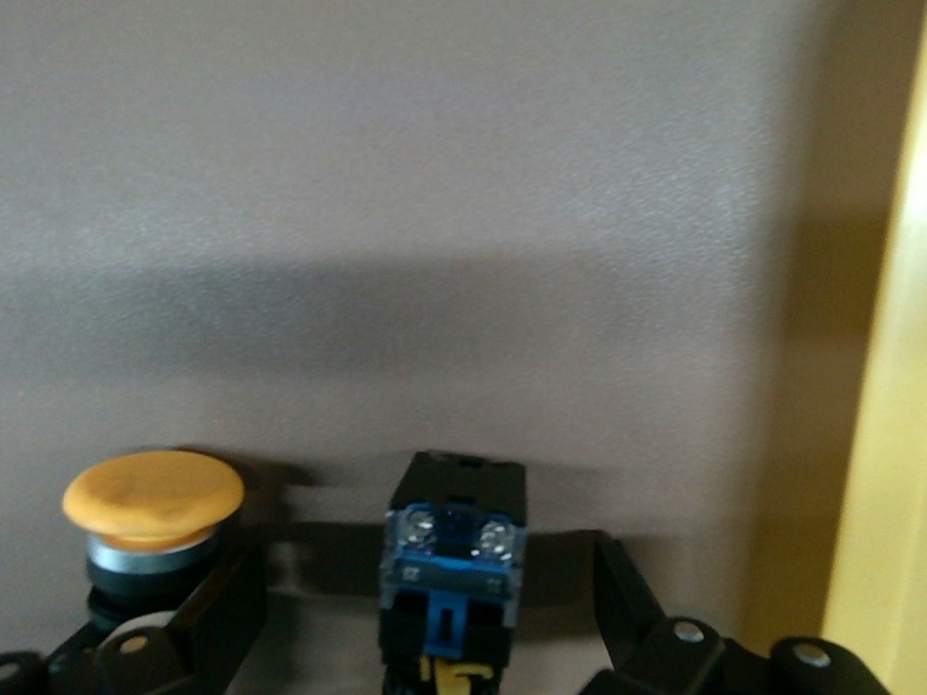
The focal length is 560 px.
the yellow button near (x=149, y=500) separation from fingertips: 7.6 cm
